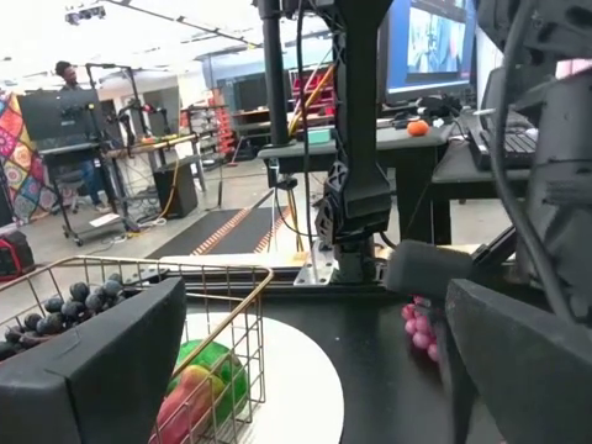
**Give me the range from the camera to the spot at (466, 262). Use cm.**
approx. 19.9cm

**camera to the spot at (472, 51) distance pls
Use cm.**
approx. 124.8cm

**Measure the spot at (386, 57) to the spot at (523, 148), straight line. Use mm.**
approx. 348mm

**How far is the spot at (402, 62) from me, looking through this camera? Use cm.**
approx. 83.5cm

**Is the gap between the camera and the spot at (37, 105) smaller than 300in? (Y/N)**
Y

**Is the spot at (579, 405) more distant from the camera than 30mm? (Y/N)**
Y

